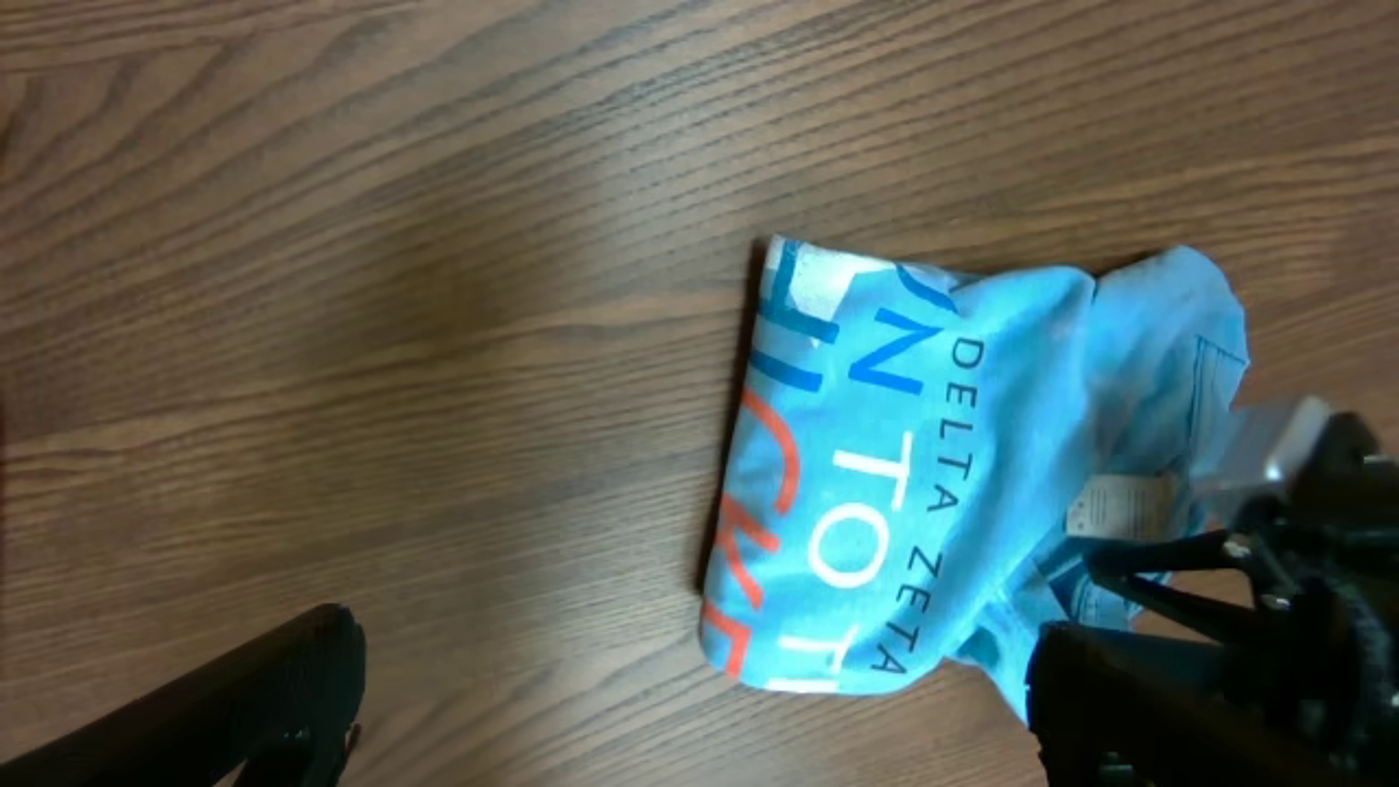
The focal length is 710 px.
- To grasp the white label, what opening width is needed, in inches? Digits only.
= 1
- Give the true size of the white label along its longest axis. Give it in inches. Digits only.
= 2
